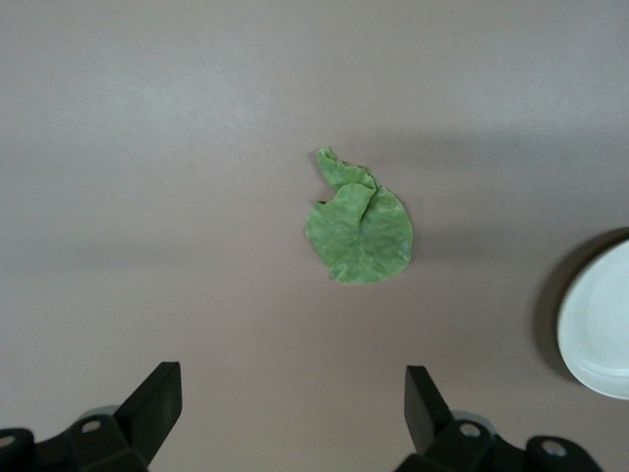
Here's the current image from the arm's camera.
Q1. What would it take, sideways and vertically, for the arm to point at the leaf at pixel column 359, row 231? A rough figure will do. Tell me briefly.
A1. Just 53 millimetres right and 51 millimetres up.

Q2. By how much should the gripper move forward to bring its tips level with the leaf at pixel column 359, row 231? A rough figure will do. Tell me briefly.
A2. Still 232 millimetres.

